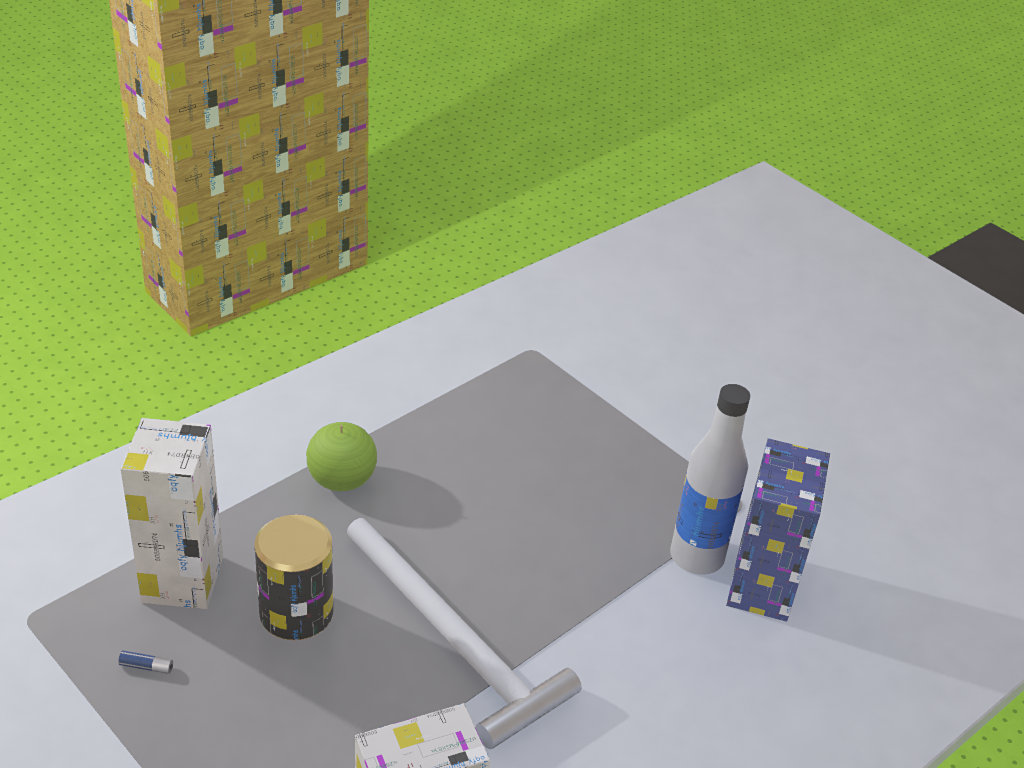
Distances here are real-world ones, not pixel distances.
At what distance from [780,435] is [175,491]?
2.430ft

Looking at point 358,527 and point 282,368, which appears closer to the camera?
point 358,527

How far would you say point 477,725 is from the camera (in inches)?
50.87

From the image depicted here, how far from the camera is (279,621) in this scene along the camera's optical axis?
4.442 ft

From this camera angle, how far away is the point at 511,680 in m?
1.325

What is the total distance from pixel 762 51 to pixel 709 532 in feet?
9.852

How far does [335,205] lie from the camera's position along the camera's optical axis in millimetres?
3011

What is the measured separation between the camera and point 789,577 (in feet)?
4.595

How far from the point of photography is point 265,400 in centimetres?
164.5

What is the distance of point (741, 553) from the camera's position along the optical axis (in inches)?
55.06

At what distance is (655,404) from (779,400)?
158mm

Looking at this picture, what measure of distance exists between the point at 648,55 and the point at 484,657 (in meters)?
3.035

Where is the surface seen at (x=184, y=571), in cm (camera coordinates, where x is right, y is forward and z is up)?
(-32.3, 136.1, -18.5)

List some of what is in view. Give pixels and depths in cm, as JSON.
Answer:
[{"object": "box", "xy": [778, 529], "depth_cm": 136.4}, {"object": "bottle", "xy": [713, 488], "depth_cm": 139.8}]

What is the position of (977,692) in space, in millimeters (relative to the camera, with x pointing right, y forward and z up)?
(468, 1389, -310)

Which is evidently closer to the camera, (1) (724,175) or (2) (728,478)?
(2) (728,478)

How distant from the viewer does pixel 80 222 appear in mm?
3231

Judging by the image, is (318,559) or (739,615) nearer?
(318,559)
